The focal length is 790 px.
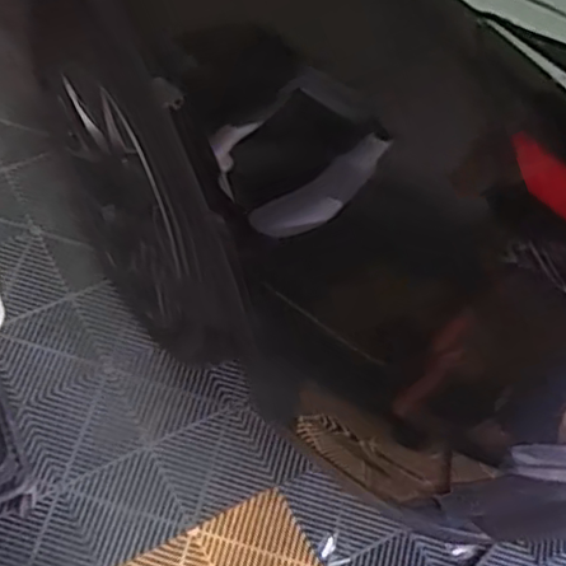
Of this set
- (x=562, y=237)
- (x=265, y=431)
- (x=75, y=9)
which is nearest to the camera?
(x=562, y=237)

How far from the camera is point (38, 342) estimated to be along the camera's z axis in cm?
173.7

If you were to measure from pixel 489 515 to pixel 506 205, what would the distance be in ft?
1.516

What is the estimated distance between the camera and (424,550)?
1602mm

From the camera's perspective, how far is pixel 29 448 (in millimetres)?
1589

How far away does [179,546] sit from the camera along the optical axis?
1547 millimetres

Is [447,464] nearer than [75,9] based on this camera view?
Yes

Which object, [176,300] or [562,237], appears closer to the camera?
[562,237]

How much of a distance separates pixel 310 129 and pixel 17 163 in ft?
3.383

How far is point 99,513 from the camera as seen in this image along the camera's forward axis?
1550mm

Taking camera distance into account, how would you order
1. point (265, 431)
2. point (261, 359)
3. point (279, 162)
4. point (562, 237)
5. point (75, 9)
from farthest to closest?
point (75, 9)
point (265, 431)
point (261, 359)
point (279, 162)
point (562, 237)

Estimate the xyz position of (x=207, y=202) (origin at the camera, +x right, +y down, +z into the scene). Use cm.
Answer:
(-13.5, -14.2, 142.3)

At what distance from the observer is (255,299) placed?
148.9 cm

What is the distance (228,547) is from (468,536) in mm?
536

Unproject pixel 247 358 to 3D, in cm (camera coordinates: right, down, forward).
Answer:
(-6.9, 14.6, 152.7)

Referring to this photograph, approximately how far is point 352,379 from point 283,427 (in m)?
0.178

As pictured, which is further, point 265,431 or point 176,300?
point 265,431

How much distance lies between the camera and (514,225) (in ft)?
3.643

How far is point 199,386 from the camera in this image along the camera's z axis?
1.732 metres

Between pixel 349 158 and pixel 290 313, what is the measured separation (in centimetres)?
35.3

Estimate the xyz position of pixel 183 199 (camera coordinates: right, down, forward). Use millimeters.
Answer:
(-178, -149, 1420)

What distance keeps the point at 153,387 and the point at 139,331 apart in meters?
0.143

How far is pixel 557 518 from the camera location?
113.5cm
